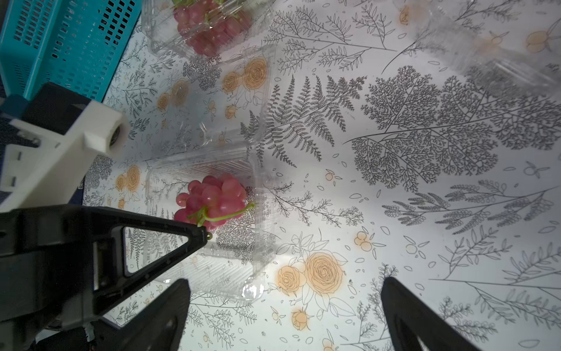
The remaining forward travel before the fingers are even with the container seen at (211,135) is 21.5 cm.
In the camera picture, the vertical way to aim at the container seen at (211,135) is up.
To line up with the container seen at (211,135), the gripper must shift left.
